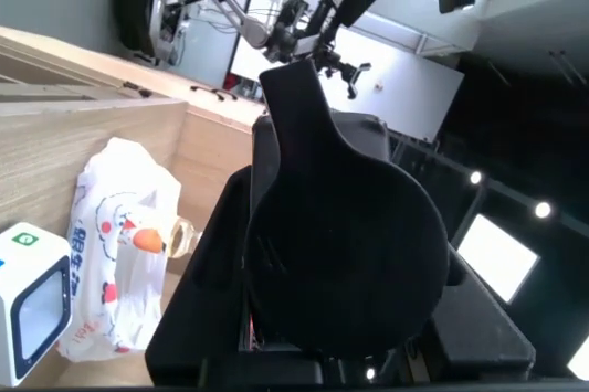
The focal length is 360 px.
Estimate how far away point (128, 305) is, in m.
0.645
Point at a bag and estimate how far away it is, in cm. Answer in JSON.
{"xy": [128, 189], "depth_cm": 46.3}
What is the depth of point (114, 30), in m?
1.899
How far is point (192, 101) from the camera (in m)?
0.965
